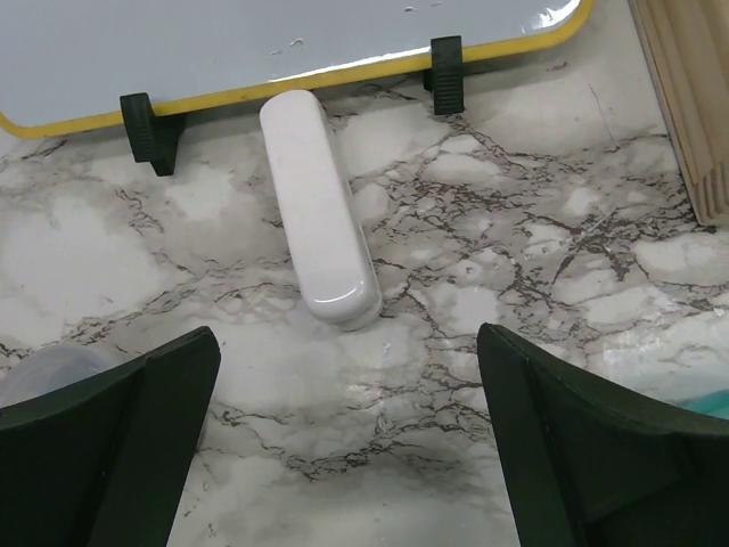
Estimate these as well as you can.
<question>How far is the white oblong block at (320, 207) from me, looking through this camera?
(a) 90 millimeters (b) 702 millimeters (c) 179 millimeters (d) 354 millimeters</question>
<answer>c</answer>
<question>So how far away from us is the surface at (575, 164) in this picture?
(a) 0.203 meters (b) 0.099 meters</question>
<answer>a</answer>
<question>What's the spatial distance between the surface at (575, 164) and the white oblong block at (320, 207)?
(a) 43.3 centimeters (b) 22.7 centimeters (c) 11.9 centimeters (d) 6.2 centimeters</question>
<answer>c</answer>
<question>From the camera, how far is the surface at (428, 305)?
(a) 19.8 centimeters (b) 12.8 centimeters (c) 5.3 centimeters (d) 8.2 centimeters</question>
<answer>a</answer>
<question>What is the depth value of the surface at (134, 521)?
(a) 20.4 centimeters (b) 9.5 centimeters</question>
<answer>b</answer>
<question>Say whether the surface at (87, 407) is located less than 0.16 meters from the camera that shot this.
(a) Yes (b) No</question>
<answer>a</answer>
